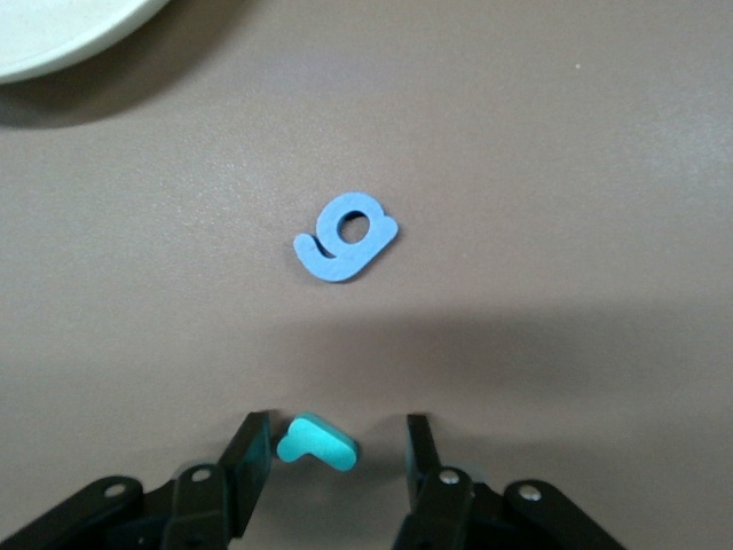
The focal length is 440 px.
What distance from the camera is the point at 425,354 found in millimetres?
158

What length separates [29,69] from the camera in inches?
5.13

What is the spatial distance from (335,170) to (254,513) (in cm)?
12.7

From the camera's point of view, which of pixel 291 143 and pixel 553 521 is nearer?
pixel 553 521

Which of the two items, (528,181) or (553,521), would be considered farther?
(528,181)

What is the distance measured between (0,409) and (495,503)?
0.173 m

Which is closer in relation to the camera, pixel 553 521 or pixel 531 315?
pixel 553 521

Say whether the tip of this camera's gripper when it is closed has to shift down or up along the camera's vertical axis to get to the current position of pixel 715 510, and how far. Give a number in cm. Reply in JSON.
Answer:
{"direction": "down", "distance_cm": 2.3}

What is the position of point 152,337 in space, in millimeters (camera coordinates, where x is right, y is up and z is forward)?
(-78, -22, 159)

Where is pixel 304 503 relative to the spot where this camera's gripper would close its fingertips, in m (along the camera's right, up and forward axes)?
(-0.013, -0.022, -0.005)

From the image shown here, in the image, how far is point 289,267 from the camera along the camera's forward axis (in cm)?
15.8

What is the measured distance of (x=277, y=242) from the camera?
0.518 ft

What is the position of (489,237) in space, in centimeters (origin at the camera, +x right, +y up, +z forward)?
(4.3, 1.4, 15.7)

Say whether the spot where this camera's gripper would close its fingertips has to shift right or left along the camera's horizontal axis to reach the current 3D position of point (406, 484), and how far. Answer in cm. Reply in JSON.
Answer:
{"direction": "right", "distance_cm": 2.4}

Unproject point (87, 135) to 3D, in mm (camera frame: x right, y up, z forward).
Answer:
(-102, 51, 158)

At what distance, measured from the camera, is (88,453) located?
16.0 centimetres

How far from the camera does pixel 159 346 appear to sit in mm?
159

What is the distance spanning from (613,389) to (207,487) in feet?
0.447

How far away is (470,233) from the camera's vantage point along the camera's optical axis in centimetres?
15.7

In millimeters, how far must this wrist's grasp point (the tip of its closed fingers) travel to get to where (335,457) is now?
11

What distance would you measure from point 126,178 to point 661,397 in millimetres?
207

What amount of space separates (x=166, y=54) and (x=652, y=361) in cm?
20.5

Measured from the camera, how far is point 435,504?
10.1cm

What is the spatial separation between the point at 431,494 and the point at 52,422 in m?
0.141

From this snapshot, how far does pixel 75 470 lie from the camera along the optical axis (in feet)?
0.525
